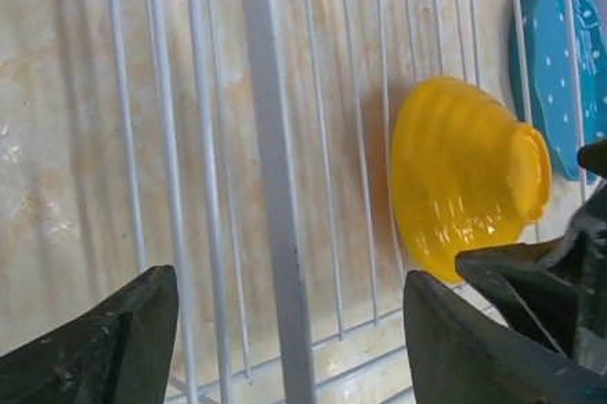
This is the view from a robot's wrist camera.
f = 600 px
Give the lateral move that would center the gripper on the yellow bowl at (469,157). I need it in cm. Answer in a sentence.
The side-to-side move that centers the gripper on the yellow bowl at (469,157) is 9.5 centimetres to the right.

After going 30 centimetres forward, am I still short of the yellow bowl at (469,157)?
Nope.

